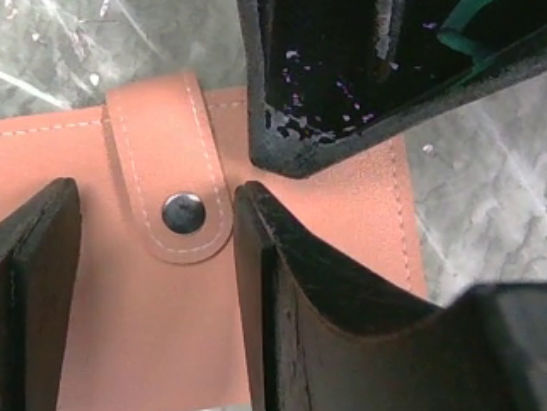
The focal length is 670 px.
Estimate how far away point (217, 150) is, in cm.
14.8
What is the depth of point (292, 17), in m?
0.114
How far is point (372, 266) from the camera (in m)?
0.147
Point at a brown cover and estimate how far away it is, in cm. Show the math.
Location: (155, 347)
Edges: (160, 77), (221, 404)
Apparent size = sqrt((221 - 160)**2 + (404 - 77)**2) = 333 px
Real size ~ 7.9 cm
Depth = focal length * real size / apparent size = 670 * 7.9 / 333 = 15.9 cm
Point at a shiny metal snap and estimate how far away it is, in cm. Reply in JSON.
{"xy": [186, 210], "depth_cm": 14.7}
